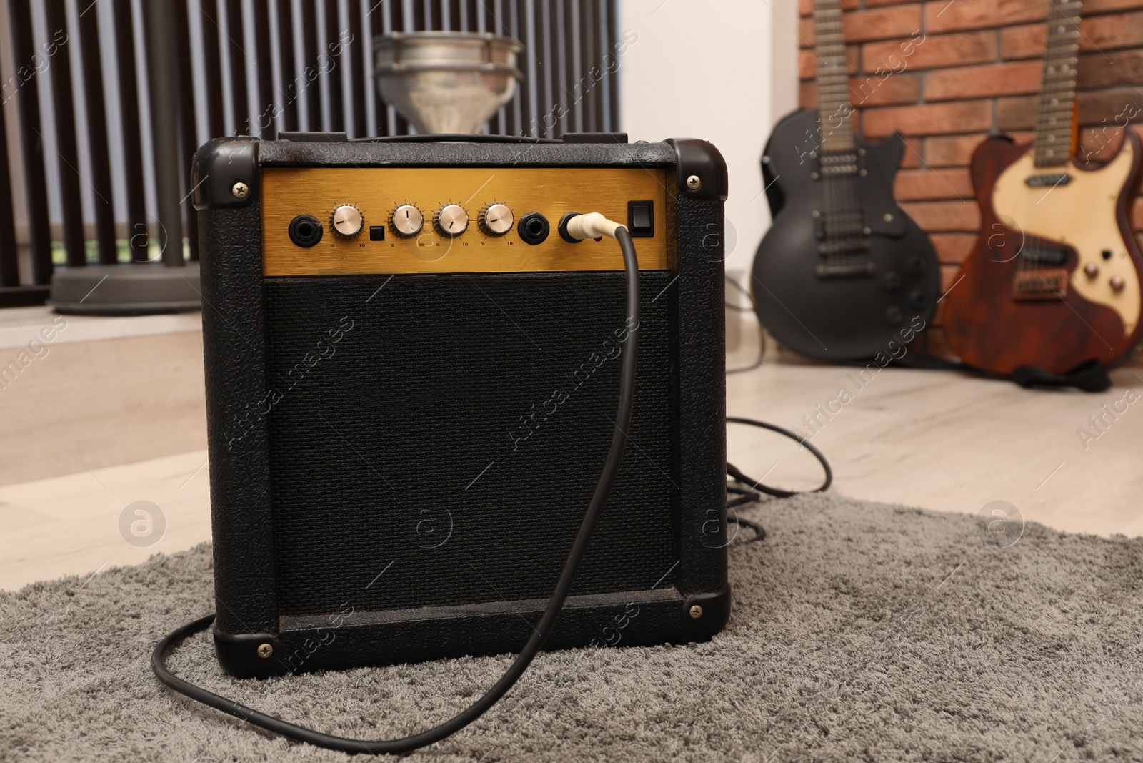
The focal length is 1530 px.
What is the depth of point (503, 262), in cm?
85.9
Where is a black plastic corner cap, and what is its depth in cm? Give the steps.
Position in the image: (226, 173)
Endpoints: (205, 208), (247, 137)
Size in the image = √((247 - 205)² + (208 - 137)²) = 82 px
Physical size ≈ 4.4 cm
Distance from the camera = focal length · physical size / size in the image = 1530 · 4.4 / 82 = 82.1 cm
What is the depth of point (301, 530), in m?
0.855
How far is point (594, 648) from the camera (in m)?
0.891
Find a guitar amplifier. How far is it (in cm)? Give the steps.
Position in the image: (458, 394)
Endpoints: (216, 591), (724, 179)
Size in the image = √((724 - 216)² + (591 - 179)²) = 654 px
Physical size ≈ 36.9 cm
Distance from the camera = focal length · physical size / size in the image = 1530 · 36.9 / 654 = 86.3 cm
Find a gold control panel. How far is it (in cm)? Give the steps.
Position in the image: (454, 219)
Endpoints: (262, 222), (670, 215)
Size in the image = √((670 - 262)² + (222 - 215)²) = 408 px
Physical size ≈ 22.7 cm
Distance from the camera = focal length · physical size / size in the image = 1530 · 22.7 / 408 = 85.1 cm
